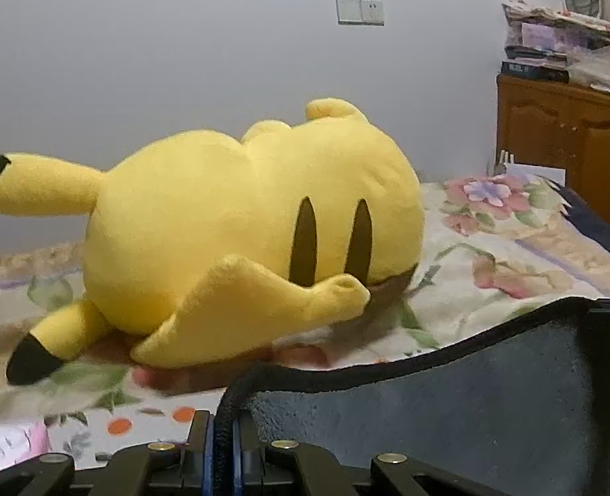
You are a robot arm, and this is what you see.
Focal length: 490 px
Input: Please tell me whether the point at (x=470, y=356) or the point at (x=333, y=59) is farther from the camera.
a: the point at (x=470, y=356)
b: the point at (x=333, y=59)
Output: b
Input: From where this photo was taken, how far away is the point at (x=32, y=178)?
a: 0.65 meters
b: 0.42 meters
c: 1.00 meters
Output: b
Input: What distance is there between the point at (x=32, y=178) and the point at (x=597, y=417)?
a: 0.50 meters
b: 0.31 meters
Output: a
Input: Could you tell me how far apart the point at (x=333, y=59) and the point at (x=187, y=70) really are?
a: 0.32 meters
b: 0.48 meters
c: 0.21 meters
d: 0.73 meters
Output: b
